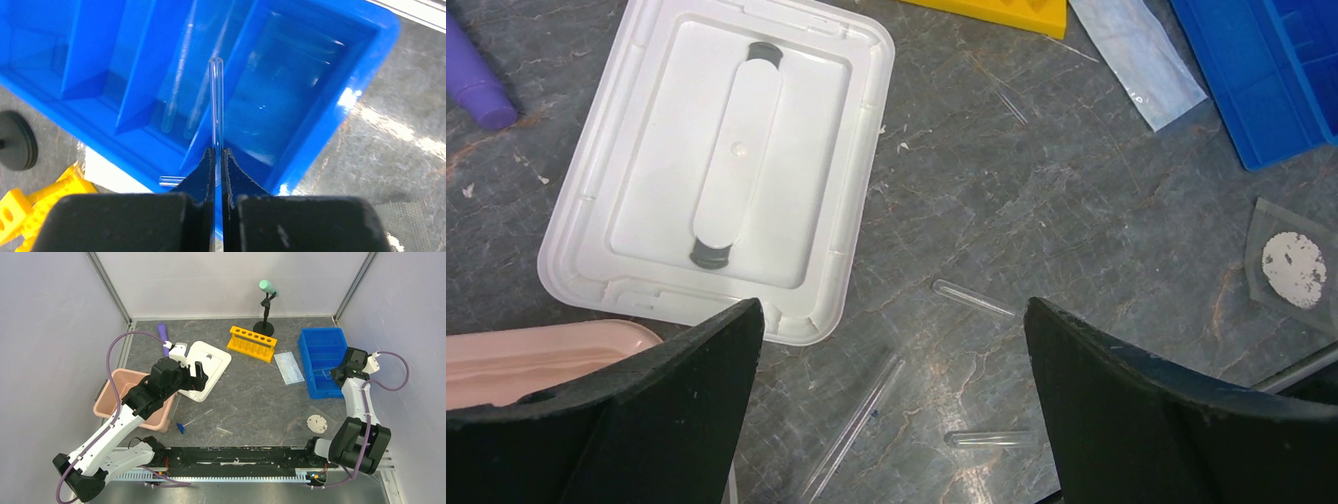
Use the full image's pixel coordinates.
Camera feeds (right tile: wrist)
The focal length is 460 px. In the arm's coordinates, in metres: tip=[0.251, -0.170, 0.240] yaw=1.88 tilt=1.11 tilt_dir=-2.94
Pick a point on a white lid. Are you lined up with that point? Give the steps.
White lid: pixel (710, 158)
Spot straight below the gripper: (835, 335)
Offset right in the image ≈ -0.105 m
Offset up in the image ≈ 0.142 m
Image right, in the arm's axes = (cos(yaw), sin(yaw)) = (cos(1.88), sin(1.88)) = (-0.304, 0.953)
Image up, in the arm's axes = (-sin(yaw), cos(yaw)) = (-0.953, -0.304)
Move = offset right × image right + offset up × image up = -0.105 × (-0.304, 0.953) + 0.142 × (-0.953, -0.304) = (-0.103, -0.143) m
Goal = tip + move = (0.251, -0.170) + (-0.103, -0.143) = (0.148, -0.313) m
Length of the move = √((-0.103)² + (-0.143)²) = 0.176 m
Lined up (within 0.02 m)? 0.176 ≥ 0.02, so no
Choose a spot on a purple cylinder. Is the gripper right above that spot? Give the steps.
Purple cylinder: pixel (478, 82)
Spot straight below the gripper: (835, 335)
Offset right in the image ≈ -0.258 m
Offset up in the image ≈ 0.175 m
Image right, in the arm's axes = (cos(yaw), sin(yaw)) = (cos(1.88), sin(1.88)) = (-0.304, 0.953)
Image up, in the arm's axes = (-sin(yaw), cos(yaw)) = (-0.953, -0.304)
Move = offset right × image right + offset up × image up = -0.258 × (-0.304, 0.953) + 0.175 × (-0.953, -0.304) = (-0.088, -0.299) m
Goal = tip + move = (0.251, -0.170) + (-0.088, -0.299) = (0.163, -0.469) m
Length of the move = √((-0.088)² + (-0.299)²) = 0.312 m
Lined up (within 0.02 m)? 0.312 ≥ 0.02, so no
